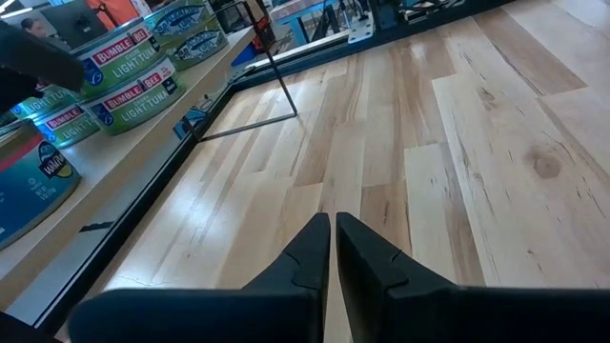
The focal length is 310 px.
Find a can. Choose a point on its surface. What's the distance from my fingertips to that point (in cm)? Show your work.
Where the fingertips would meet: at (335, 228), depth: about 11.0 cm
Can: at (134, 101), depth: about 23.9 cm
Forward = object depth - fingertip depth = 23.9 - 11.0 = 12.9 cm
Right of the fingertips: about -14.4 cm
Down from the fingertips: about -7.6 cm
Distance = sqrt(forward^2 + right^2 + down^2) = sqrt(12.9^2 + (-14.4)^2 + (-7.6)^2) = 20.8 cm
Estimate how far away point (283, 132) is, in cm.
47.2
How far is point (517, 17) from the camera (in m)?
0.460
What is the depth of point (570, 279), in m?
0.180
